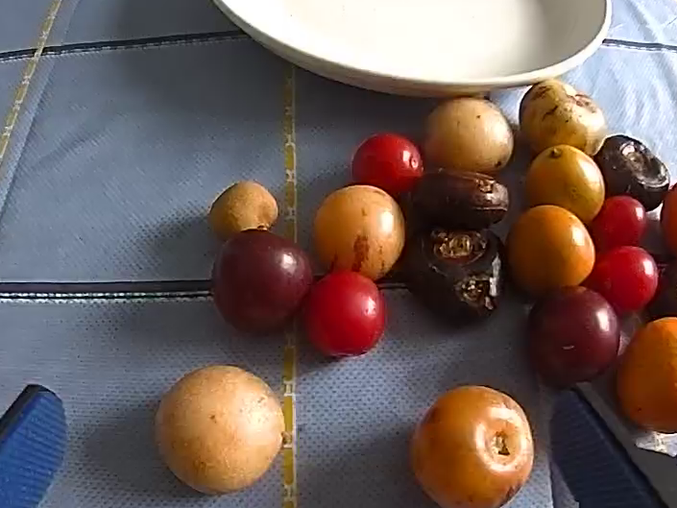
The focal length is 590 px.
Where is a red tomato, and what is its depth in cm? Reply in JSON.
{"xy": [344, 311], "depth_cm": 21.4}
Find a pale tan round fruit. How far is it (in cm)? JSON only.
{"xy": [221, 419], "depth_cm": 18.6}
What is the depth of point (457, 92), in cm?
27.0
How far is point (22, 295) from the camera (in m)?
0.243
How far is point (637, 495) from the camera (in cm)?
7.4
